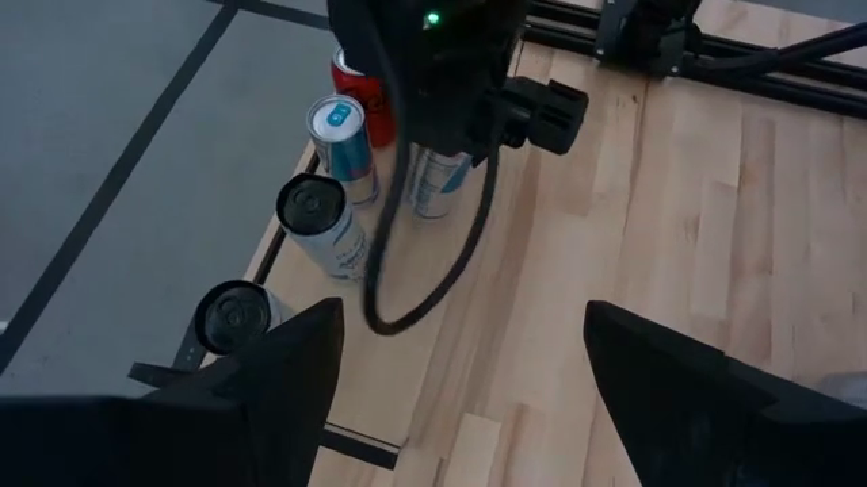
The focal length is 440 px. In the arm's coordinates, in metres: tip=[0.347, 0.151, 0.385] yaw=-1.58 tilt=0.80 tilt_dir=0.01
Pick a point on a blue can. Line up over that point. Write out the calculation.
Blue can: at (339, 135)
Where the gripper would land: (455, 427)
Offset right in the image ≈ -0.101 m
Offset up in the image ≈ 0.229 m
Image right, in the arm's axes = (cos(yaw), sin(yaw)) = (cos(-1.58), sin(-1.58)) = (-0.009, -1.000)
Image up, in the arm's axes = (-sin(yaw), cos(yaw)) = (1.000, -0.009)
Move = offset right · image right + offset up · image up = -0.101 · (-0.009, -1.000) + 0.229 · (1.000, -0.009) = (0.230, 0.099) m
Target = tip + move = (0.347, 0.151) + (0.230, 0.099) = (0.577, 0.250) m
Length of the move = √(0.230² + 0.099²) = 0.250 m
Lined up before the move (within 0.02 m)? 0.250 ≥ 0.02, so no
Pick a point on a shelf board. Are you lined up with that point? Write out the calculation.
Shelf board: at (423, 249)
Where the gripper would land: (455, 427)
Offset right in the image ≈ -0.033 m
Offset up in the image ≈ 0.183 m
Image right, in the arm's axes = (cos(yaw), sin(yaw)) = (cos(-1.58), sin(-1.58)) = (-0.009, -1.000)
Image up, in the arm's axes = (-sin(yaw), cos(yaw)) = (1.000, -0.009)
Move = offset right · image right + offset up · image up = -0.033 · (-0.009, -1.000) + 0.183 · (1.000, -0.009) = (0.183, 0.031) m
Target = tip + move = (0.347, 0.151) + (0.183, 0.031) = (0.530, 0.182) m
Length of the move = √(0.183² + 0.031²) = 0.186 m
Lined up (within 0.02 m)? 0.186 ≥ 0.02, so no
